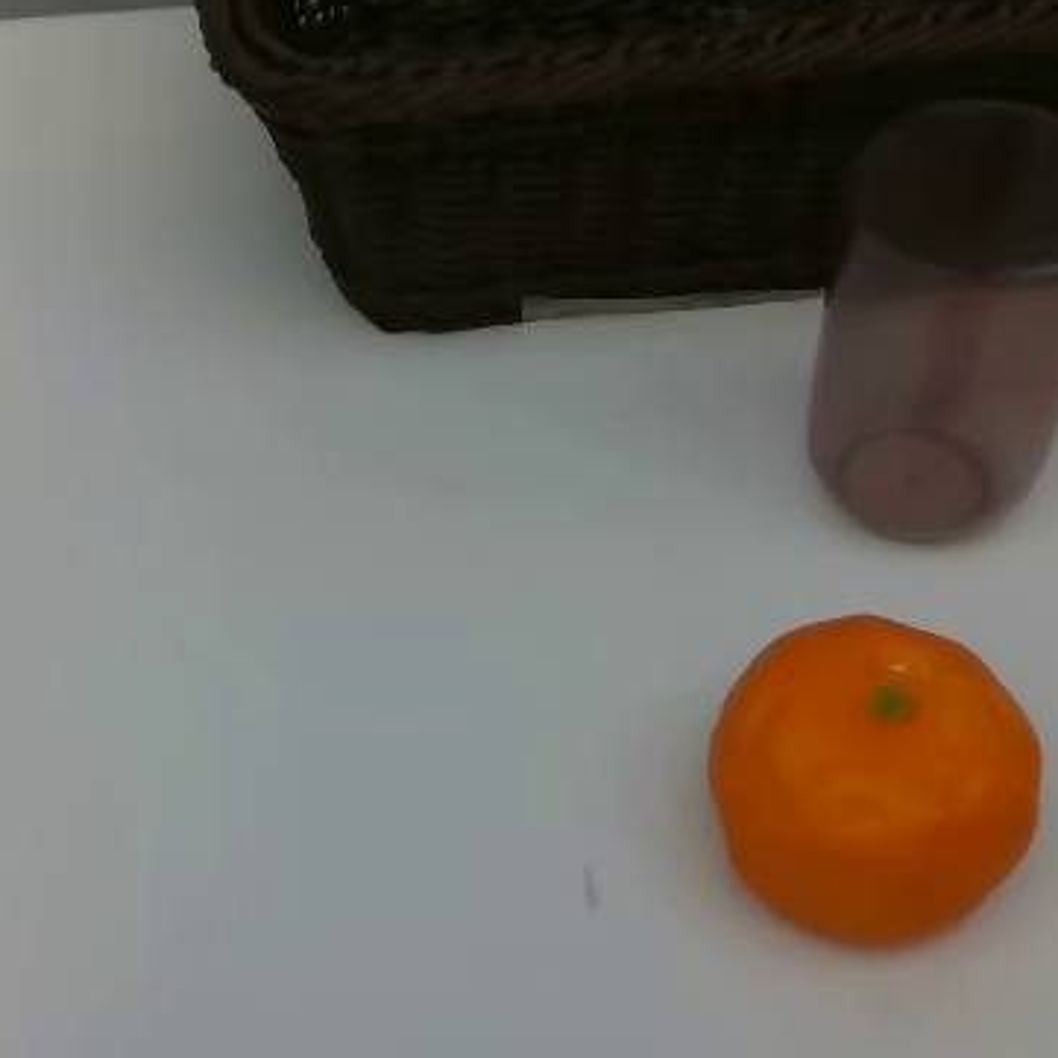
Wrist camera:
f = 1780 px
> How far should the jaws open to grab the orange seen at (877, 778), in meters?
0.074 meters.
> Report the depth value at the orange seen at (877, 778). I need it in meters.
0.392 meters.
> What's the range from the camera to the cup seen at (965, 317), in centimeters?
42.9 centimeters.
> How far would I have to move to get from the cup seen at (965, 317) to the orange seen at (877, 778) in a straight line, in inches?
4.6 inches.
